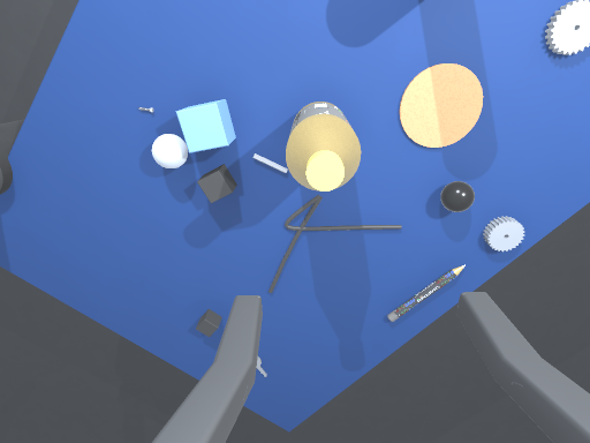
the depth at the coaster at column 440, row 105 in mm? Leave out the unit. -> 415
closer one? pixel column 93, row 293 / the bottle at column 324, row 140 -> bottle at column 324, row 140
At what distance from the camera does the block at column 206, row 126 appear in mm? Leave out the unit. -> 393
